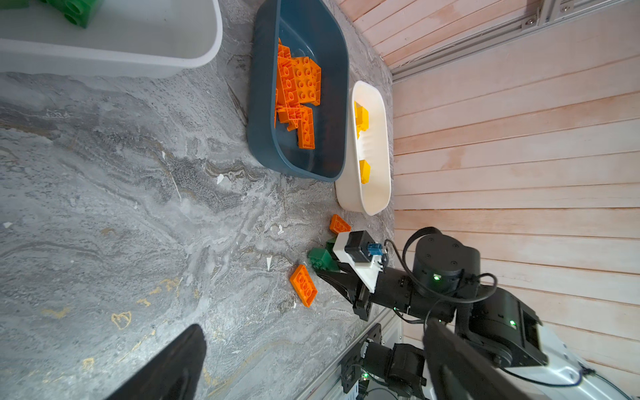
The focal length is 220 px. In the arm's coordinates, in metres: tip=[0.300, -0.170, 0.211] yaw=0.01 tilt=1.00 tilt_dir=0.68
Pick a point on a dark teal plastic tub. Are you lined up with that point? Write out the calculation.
Dark teal plastic tub: pixel (298, 21)
Where the gripper would land if lowered vertically: (152, 274)
Error right in the image ≈ 0.167 m
Error up in the image ≈ 0.343 m
Image right, in the arm's axes = (cos(yaw), sin(yaw)) = (cos(0.01), sin(0.01)) = (1.000, 0.010)
Image up, in the arm's axes = (-sin(yaw), cos(yaw)) = (-0.010, 1.000)
Move = error right × image right + error up × image up = 0.167 × (1.000, 0.010) + 0.343 × (-0.010, 1.000) = (0.164, 0.345) m
New position = tip + move = (0.300, -0.170) + (0.164, 0.345) = (0.464, 0.175) m
Length of the move = √(0.164² + 0.345²) = 0.382 m
Lined up (within 0.02 m)? 0.382 ≥ 0.02, so no
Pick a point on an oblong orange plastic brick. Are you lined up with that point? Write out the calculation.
Oblong orange plastic brick: pixel (301, 281)
Where the gripper would land if lowered vertically: (152, 274)
Error right in the image ≈ 0.208 m
Error up in the image ≈ -0.041 m
Image right, in the arm's axes = (cos(yaw), sin(yaw)) = (cos(0.01), sin(0.01)) = (1.000, 0.010)
Image up, in the arm's axes = (-sin(yaw), cos(yaw)) = (-0.010, 1.000)
Move = error right × image right + error up × image up = 0.208 × (1.000, 0.010) + (-0.041) × (-0.010, 1.000) = (0.208, -0.039) m
New position = tip + move = (0.300, -0.170) + (0.208, -0.039) = (0.508, -0.209) m
Length of the move = √(0.208² + (-0.039)²) = 0.212 m
Lined up (within 0.02 m)? 0.212 ≥ 0.02, so no
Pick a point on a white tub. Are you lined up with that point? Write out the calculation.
White tub: pixel (361, 197)
Where the gripper would land if lowered vertically: (152, 274)
Error right in the image ≈ 0.309 m
Error up in the image ≈ 0.093 m
Image right, in the arm's axes = (cos(yaw), sin(yaw)) = (cos(0.01), sin(0.01)) = (1.000, 0.010)
Image up, in the arm's axes = (-sin(yaw), cos(yaw)) = (-0.010, 1.000)
Move = error right × image right + error up × image up = 0.309 × (1.000, 0.010) + 0.093 × (-0.010, 1.000) = (0.308, 0.096) m
New position = tip + move = (0.300, -0.170) + (0.308, 0.096) = (0.608, -0.074) m
Length of the move = √(0.308² + 0.096²) = 0.323 m
Lined up (within 0.02 m)? 0.323 ≥ 0.02, so no
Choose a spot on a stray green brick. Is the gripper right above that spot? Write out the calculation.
Stray green brick: pixel (321, 260)
Where the gripper would land if lowered vertically: (152, 274)
Error right in the image ≈ 0.236 m
Error up in the image ≈ -0.011 m, ignoring height (the point only appears above the landing spot because of the viewpoint)
Image right, in the arm's axes = (cos(yaw), sin(yaw)) = (cos(0.01), sin(0.01)) = (1.000, 0.010)
Image up, in the arm's axes = (-sin(yaw), cos(yaw)) = (-0.010, 1.000)
Move = error right × image right + error up × image up = 0.236 × (1.000, 0.010) + (-0.011) × (-0.010, 1.000) = (0.236, -0.009) m
New position = tip + move = (0.300, -0.170) + (0.236, -0.009) = (0.536, -0.179) m
Length of the move = √(0.236² + (-0.009)²) = 0.236 m
Lined up (within 0.02 m)? 0.236 ≥ 0.02, so no
